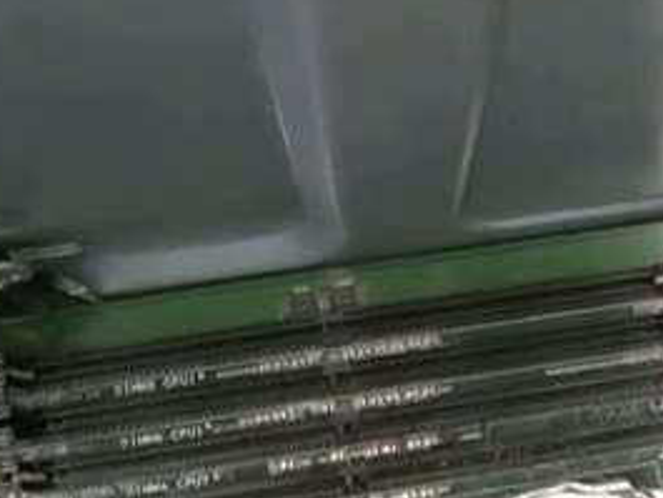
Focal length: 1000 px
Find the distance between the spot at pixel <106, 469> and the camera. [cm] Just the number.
19.8
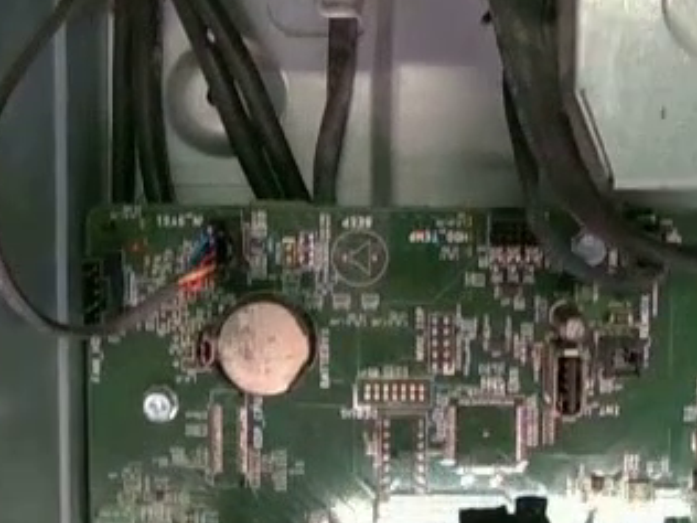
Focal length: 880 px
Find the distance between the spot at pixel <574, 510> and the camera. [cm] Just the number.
19.8
